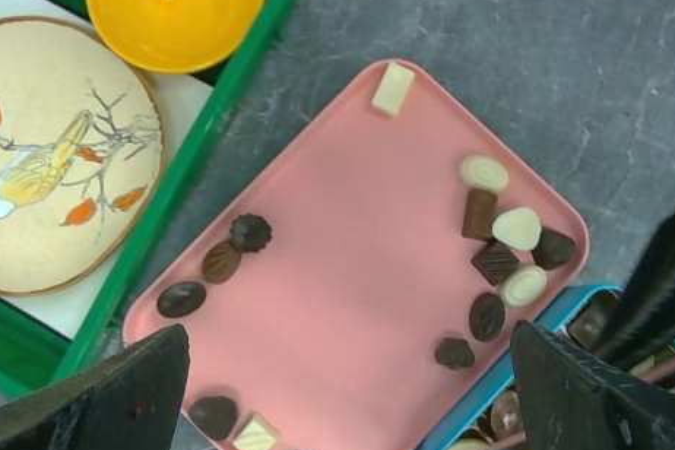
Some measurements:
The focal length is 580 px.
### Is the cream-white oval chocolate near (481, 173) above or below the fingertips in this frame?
Above.

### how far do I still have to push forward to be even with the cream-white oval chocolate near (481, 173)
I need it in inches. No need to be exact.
Approximately 10 in.

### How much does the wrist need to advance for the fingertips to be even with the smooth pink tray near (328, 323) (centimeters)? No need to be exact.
Approximately 16 cm.

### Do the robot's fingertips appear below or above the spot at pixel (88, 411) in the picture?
Above.

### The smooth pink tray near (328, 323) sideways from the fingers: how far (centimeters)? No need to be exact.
Left by 2 cm.

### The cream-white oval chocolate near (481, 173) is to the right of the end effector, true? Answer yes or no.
Yes.

